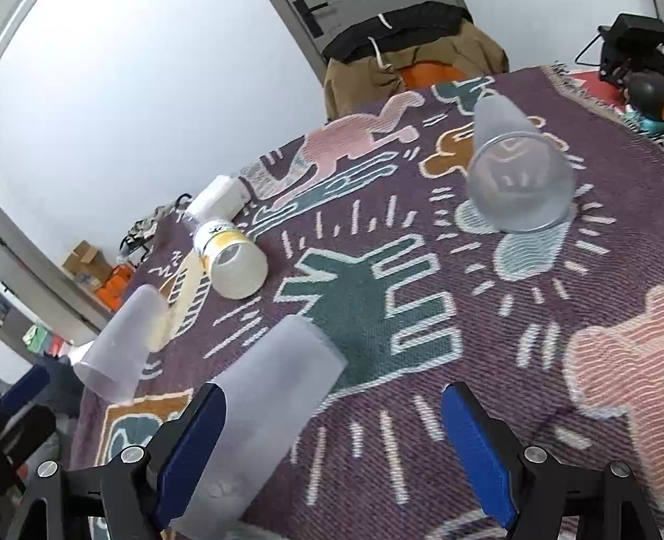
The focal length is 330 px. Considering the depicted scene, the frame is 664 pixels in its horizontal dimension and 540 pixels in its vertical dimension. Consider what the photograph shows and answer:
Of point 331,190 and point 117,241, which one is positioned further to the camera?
point 117,241

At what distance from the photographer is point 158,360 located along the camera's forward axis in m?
0.352

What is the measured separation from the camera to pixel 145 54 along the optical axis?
4.245ft

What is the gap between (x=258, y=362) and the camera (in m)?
0.199

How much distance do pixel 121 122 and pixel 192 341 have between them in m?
1.896

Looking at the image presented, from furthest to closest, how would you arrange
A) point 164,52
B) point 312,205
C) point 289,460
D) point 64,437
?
point 164,52 > point 64,437 > point 312,205 > point 289,460

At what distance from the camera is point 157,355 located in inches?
14.22

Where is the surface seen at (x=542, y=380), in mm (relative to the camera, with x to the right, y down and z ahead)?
(120, 60, 151)

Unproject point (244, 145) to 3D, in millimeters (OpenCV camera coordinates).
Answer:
(-496, -722, 1759)

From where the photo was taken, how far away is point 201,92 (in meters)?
1.511

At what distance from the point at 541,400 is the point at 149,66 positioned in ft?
6.674

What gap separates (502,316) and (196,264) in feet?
1.395

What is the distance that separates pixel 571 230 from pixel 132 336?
0.472 meters

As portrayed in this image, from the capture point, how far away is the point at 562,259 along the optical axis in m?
0.200

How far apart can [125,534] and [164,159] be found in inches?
83.02

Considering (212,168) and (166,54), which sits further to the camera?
(212,168)

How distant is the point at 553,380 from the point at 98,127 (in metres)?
2.300

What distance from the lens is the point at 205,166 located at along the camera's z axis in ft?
5.983

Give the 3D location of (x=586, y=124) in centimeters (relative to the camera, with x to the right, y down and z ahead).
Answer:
(31.0, -18.8, 28.5)

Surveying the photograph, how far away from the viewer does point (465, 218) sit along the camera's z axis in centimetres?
27.8

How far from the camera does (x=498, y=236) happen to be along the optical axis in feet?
0.811

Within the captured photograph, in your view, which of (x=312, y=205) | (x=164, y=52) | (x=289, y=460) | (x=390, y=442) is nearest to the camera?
(x=390, y=442)
